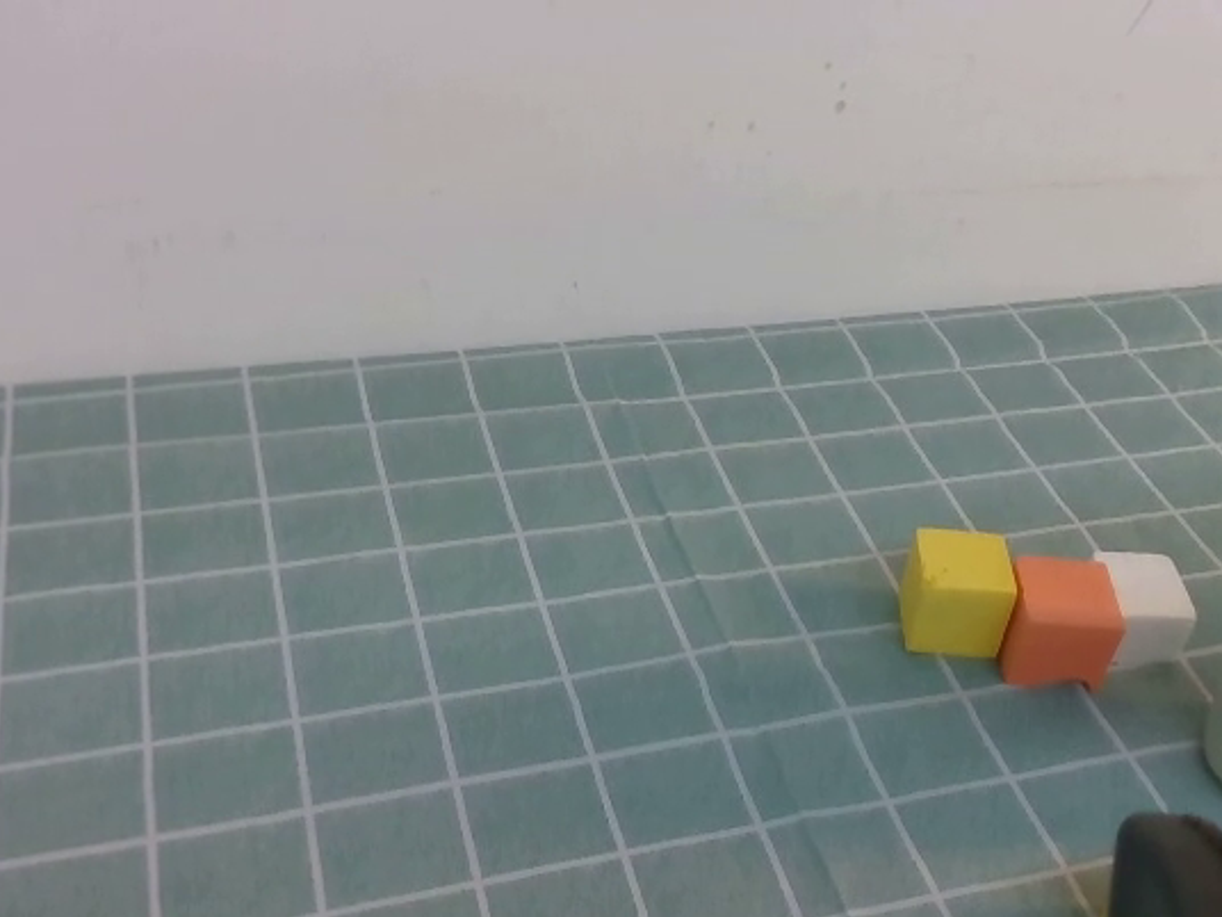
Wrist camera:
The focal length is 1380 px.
Side to side, the width of the yellow block at [958, 587] is about 0.04 metres.
The camera is separated from the white block at [1157, 605] by 0.53 metres.
